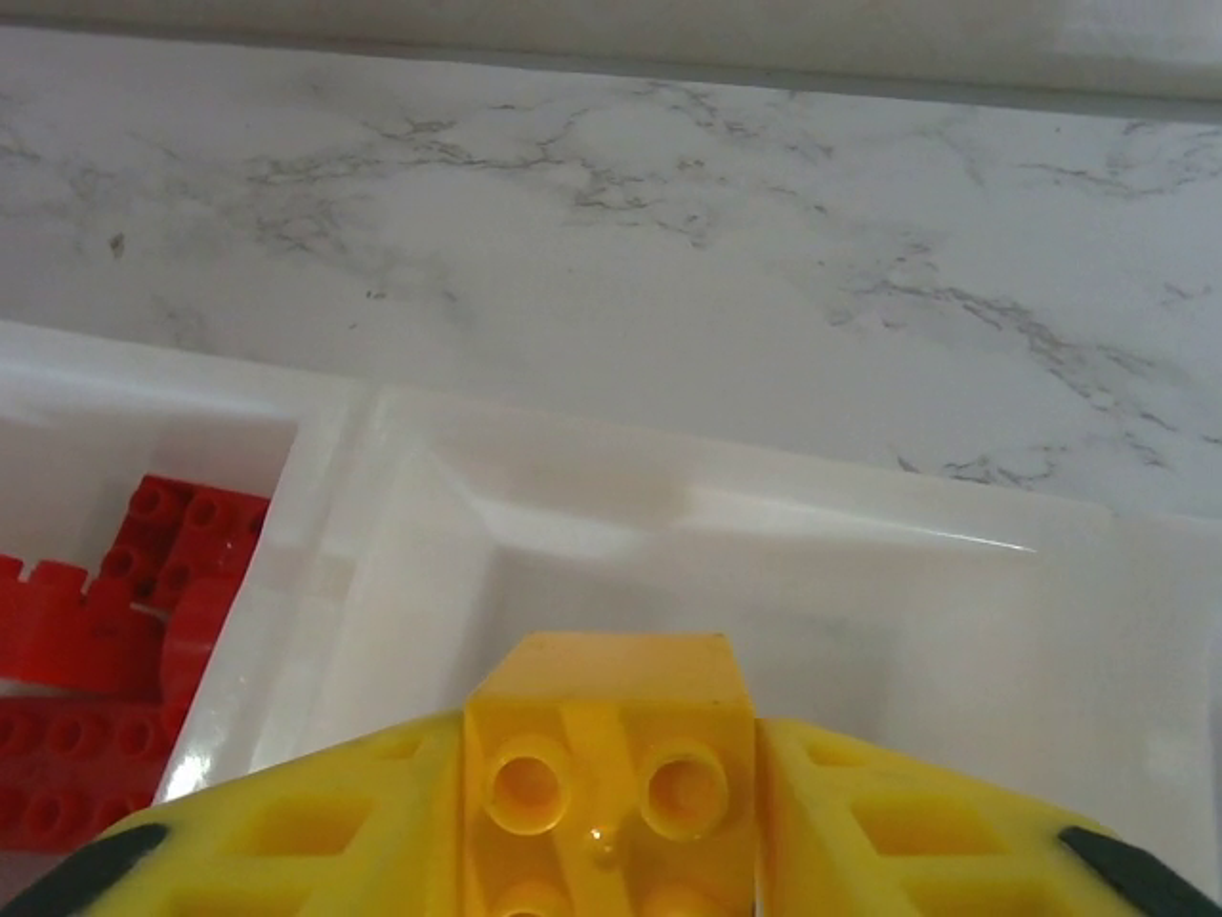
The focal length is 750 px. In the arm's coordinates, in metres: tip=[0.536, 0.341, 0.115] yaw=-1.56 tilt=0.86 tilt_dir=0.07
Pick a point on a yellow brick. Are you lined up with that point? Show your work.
Yellow brick: at (608, 767)
Spot straight below the gripper: (615, 754)
Gap right in the image: about 0.000 m
Gap up in the image: about -0.002 m
Image right, in the arm's axes = (cos(yaw), sin(yaw)) = (cos(-1.56), sin(-1.56)) = (0.011, -1.000)
Image up, in the arm's axes = (-sin(yaw), cos(yaw)) = (1.000, 0.011)
Move = gap right * image right + gap up * image up = 0.000 * (0.011, -1.000) + (-0.002) * (1.000, 0.011) = (-0.002, 0.000) m
Goal = tip + move = (0.536, 0.341) + (-0.002, 0.000) = (0.534, 0.341) m
Length of the move = sqrt((-0.002)^2 + 0.000^2) = 0.002 m
Lined up (within 0.02 m)? 0.002 < 0.02, so yes
